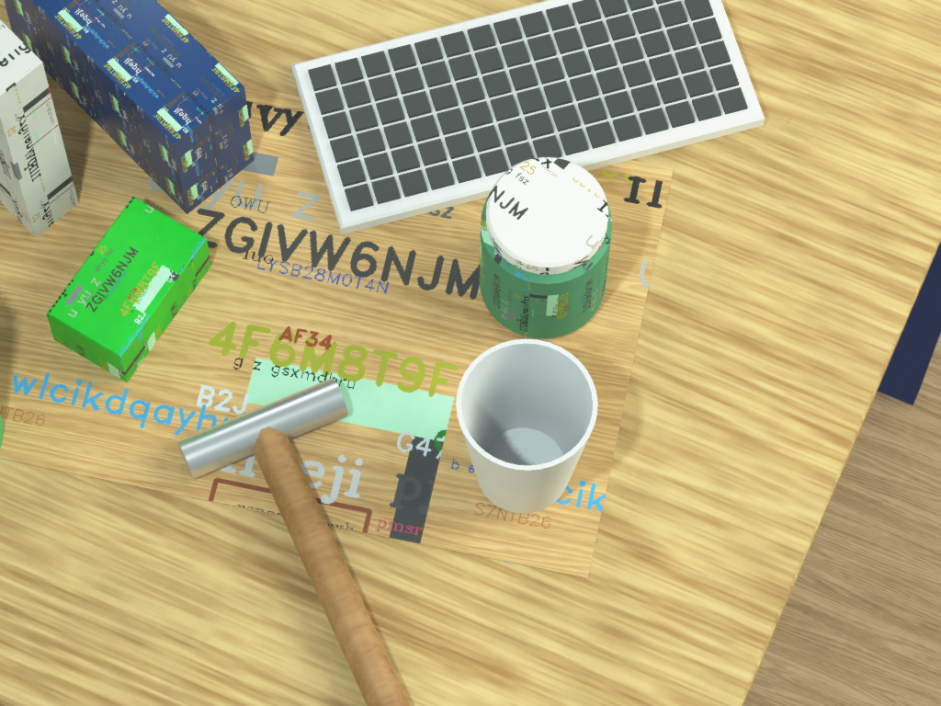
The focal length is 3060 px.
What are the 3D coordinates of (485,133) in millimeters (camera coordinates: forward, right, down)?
(2088, 10, -149)

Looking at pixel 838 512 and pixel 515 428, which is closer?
pixel 515 428

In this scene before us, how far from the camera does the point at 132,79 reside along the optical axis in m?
2.001

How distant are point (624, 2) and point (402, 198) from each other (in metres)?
0.215

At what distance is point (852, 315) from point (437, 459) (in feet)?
0.974

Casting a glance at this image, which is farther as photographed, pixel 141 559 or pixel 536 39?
pixel 536 39

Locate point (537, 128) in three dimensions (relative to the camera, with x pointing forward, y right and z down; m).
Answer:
(2.090, 0.045, -0.153)

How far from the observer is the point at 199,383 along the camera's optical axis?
80.06 inches

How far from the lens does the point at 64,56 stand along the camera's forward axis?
2054 mm

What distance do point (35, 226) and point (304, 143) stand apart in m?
0.193

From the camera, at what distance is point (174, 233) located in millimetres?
2028

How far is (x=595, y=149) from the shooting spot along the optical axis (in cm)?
208.8

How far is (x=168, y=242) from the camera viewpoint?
6.643 ft

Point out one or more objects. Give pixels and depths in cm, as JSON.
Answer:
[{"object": "keyboard", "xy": [518, 99], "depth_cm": 210.0}, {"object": "box", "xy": [130, 289], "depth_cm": 201.1}]

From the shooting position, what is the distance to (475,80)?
6.904ft

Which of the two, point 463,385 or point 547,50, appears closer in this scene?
point 463,385

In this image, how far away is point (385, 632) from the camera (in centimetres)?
196.8

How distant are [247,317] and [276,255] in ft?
0.163
